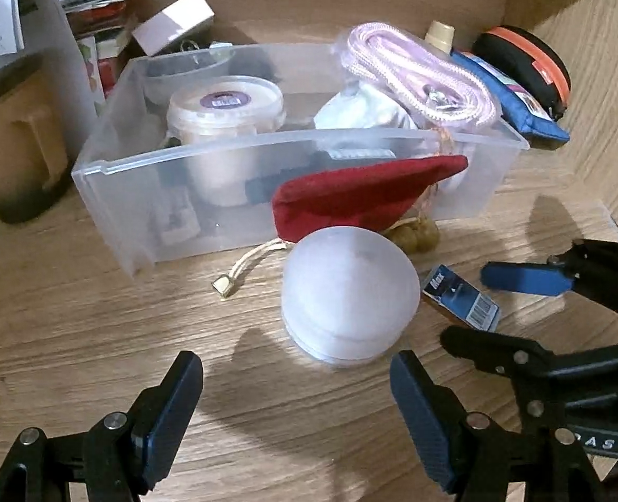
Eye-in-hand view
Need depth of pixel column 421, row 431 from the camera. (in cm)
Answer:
That's 7.8 cm.
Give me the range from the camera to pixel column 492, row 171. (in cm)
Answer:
Maybe 18.6 cm.
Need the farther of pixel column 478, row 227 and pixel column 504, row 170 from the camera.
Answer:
Pixel column 478, row 227 lies farther out.
